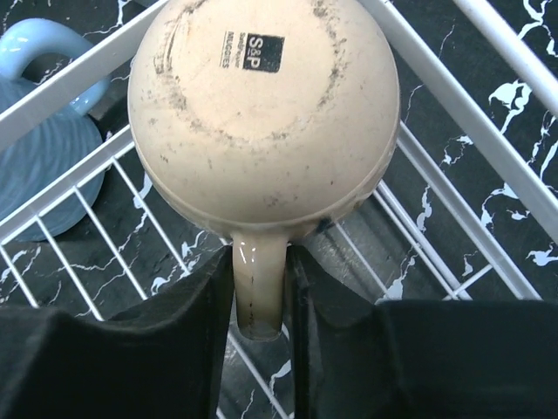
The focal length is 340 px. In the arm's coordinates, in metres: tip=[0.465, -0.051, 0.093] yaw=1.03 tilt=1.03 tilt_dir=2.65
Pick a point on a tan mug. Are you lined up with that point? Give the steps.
Tan mug: pixel (264, 102)
Spot straight below the gripper: (261, 251)
Gap right in the picture: about 0.006 m
Gap up in the picture: about 0.040 m
Picture right, in the arm's axes = (cos(yaw), sin(yaw)) = (cos(1.03), sin(1.03)) = (0.515, 0.857)
Picture up, in the arm's axes = (-sin(yaw), cos(yaw)) = (-0.857, 0.515)
Move = gap right * picture right + gap up * picture up = 0.006 * (0.515, 0.857) + 0.040 * (-0.857, 0.515) = (-0.031, 0.026) m
New position = tip + move = (0.465, -0.051) + (-0.031, 0.026) = (0.434, -0.025) m
Distance to move = sqrt((-0.031)^2 + 0.026^2) = 0.040 m
Lined up (within 0.02 m)? 0.040 >= 0.02, so no
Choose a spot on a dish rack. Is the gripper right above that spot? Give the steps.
Dish rack: pixel (115, 50)
Spot straight below the gripper: (261, 251)
Gap right in the picture: about -0.054 m
Gap up in the picture: about 0.076 m
Picture right, in the arm's axes = (cos(yaw), sin(yaw)) = (cos(1.03), sin(1.03)) = (0.515, 0.857)
Picture up, in the arm's axes = (-sin(yaw), cos(yaw)) = (-0.857, 0.515)
Move = gap right * picture right + gap up * picture up = -0.054 * (0.515, 0.857) + 0.076 * (-0.857, 0.515) = (-0.093, -0.007) m
New position = tip + move = (0.465, -0.051) + (-0.093, -0.007) = (0.372, -0.058) m
Distance to move = sqrt((-0.093)^2 + (-0.007)^2) = 0.093 m
Lined up (within 0.02 m)? 0.093 >= 0.02, so no
